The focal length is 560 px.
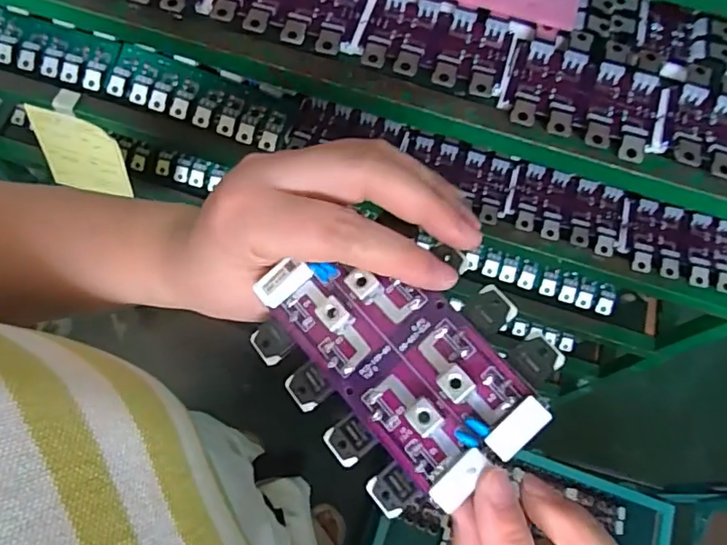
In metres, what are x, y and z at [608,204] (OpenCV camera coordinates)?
(0.231, -0.064, 0.523)

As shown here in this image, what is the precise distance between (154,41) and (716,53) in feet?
1.325

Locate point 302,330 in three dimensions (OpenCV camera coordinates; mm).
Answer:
(-24, 23, 220)

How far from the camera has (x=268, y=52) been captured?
38.7 centimetres

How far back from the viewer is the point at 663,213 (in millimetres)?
522

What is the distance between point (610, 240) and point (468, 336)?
35.6 cm

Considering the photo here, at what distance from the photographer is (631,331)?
630 millimetres

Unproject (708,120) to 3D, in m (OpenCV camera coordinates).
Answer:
(0.240, -0.106, 0.386)

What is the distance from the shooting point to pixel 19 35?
541 mm

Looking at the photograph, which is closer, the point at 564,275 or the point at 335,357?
the point at 335,357

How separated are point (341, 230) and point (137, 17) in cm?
29.5

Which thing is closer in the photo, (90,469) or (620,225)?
(90,469)

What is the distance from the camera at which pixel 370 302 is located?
0.217m

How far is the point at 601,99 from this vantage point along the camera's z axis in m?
0.386

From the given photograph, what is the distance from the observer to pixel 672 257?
0.501 m

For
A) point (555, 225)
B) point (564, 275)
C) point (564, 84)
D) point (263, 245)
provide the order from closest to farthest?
point (263, 245), point (564, 84), point (555, 225), point (564, 275)

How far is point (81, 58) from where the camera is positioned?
1.765 ft

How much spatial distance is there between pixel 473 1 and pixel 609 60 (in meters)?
0.105

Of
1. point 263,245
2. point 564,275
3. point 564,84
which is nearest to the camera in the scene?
point 263,245

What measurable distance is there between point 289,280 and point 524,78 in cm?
26.1

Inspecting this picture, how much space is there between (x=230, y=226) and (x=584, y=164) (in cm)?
27.1

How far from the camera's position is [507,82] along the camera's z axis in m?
0.386

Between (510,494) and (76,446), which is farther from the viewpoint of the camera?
(76,446)
